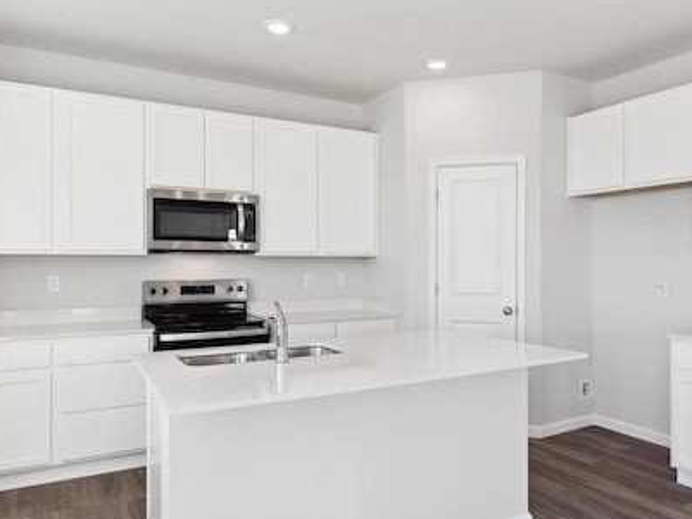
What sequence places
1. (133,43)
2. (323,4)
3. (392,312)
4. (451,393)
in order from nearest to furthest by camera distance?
1. (451,393)
2. (323,4)
3. (133,43)
4. (392,312)

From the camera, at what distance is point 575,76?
433 cm

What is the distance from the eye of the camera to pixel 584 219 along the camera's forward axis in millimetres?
4430

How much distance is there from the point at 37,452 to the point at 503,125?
3.73 meters

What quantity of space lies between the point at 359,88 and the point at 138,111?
171 cm

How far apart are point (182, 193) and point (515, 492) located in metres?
2.81

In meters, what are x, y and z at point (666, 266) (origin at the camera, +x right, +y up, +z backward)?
(2.24, -0.05, -3.92)

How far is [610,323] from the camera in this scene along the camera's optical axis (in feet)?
14.2

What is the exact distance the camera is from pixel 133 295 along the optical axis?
165 inches

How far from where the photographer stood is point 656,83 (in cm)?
397

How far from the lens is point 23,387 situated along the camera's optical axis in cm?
336

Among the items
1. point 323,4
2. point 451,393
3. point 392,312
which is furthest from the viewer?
point 392,312

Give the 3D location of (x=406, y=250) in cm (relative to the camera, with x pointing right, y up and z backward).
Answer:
(48, 6, -448)

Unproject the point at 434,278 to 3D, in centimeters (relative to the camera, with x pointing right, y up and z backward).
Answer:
(68, -15, -444)

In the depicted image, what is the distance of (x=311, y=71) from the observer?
4.29m

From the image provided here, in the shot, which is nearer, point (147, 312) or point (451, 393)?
point (451, 393)

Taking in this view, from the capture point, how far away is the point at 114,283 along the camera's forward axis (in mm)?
4152

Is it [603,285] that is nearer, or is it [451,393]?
[451,393]

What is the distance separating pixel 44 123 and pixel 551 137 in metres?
3.40

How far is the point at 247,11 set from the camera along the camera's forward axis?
3.30 meters

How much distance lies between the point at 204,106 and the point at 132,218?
3.68ft

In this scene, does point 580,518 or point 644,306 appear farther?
point 644,306

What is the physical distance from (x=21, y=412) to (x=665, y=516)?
11.5 feet
